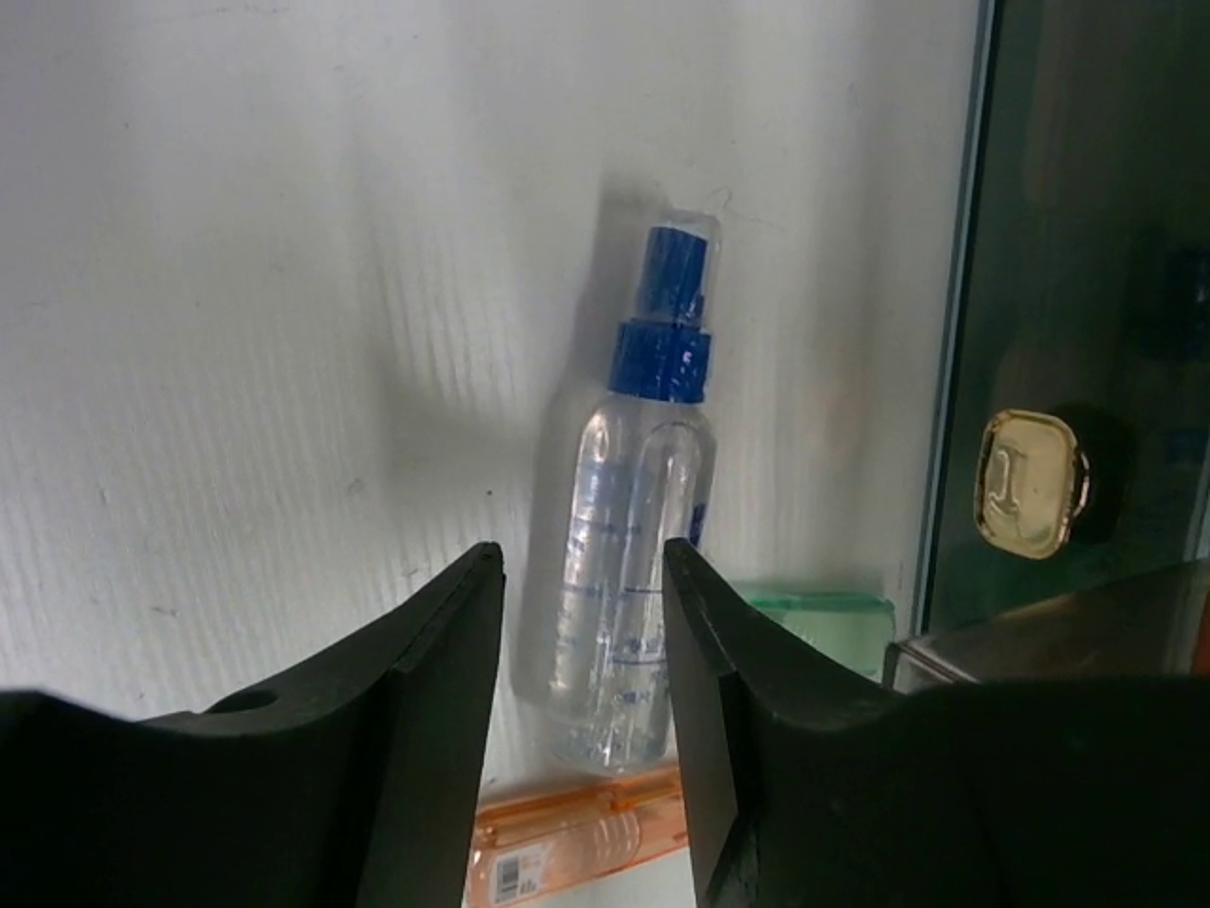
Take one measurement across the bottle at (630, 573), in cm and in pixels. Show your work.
Actual size ≈ 13.7 cm
Opposite edges: (603, 772), (679, 214)
Size in the image = √((679 - 603)² + (772 - 214)²) = 563 px
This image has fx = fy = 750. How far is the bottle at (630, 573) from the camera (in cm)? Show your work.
Distance = focal length · actual size / size in the image = 750 · 13.7 / 563 = 18.3 cm
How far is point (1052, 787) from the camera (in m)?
0.031
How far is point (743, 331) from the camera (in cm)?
20.0
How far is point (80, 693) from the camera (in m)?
0.150
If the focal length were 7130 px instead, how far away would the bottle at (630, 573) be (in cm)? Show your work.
Distance = focal length · actual size / size in the image = 7130 · 13.7 / 563 = 173.5 cm
